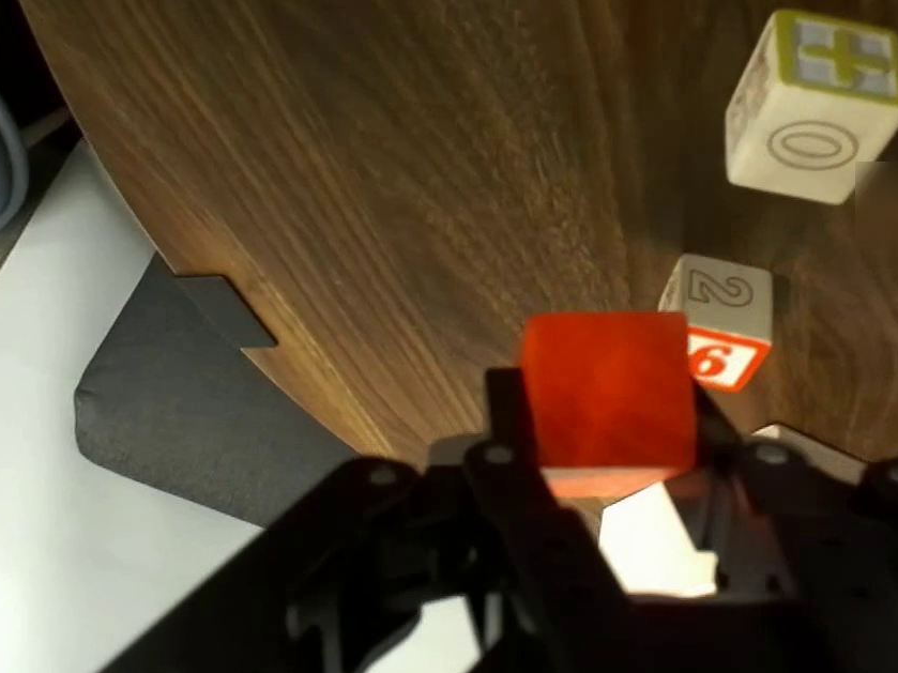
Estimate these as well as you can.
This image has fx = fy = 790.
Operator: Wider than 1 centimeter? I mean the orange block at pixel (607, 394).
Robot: Yes
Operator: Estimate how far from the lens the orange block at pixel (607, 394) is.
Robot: About 0.15 meters
